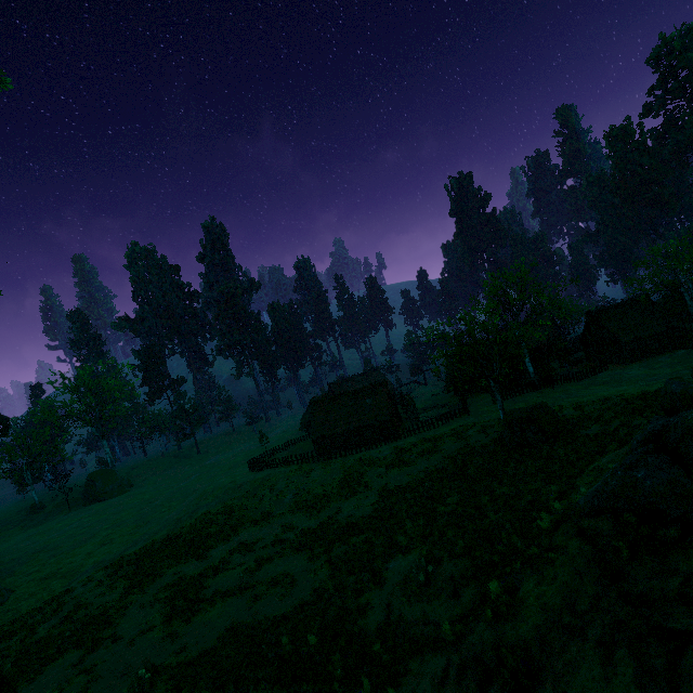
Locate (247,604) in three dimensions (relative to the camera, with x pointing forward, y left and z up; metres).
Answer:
(16.36, 4.68, -12.19)

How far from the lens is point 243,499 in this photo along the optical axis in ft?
111

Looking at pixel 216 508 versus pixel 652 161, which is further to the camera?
pixel 652 161

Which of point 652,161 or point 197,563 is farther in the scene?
point 652,161

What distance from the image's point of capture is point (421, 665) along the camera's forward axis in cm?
762

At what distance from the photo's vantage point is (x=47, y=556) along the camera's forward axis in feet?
121

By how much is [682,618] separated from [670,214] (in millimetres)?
100936

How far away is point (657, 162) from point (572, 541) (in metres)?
101

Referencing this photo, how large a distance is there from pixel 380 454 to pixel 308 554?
61.9 feet

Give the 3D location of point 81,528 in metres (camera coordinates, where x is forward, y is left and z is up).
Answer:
(43.66, 33.36, -22.99)

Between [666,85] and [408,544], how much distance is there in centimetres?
11027

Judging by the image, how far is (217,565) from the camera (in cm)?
2227

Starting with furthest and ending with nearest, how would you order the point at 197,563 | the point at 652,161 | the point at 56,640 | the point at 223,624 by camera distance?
the point at 652,161
the point at 197,563
the point at 56,640
the point at 223,624

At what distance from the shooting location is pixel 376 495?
87.0 feet

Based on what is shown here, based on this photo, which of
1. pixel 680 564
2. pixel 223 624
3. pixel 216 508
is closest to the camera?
pixel 680 564

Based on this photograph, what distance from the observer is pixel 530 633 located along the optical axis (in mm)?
6203

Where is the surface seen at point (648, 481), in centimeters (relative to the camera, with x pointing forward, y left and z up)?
(613, -534, -239)

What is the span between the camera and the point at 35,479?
66.0 meters

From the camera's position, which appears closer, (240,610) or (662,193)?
(240,610)

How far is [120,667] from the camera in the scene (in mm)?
14703

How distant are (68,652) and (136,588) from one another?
5307 mm

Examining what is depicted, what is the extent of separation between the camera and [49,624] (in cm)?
2147

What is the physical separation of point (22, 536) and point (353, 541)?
191ft
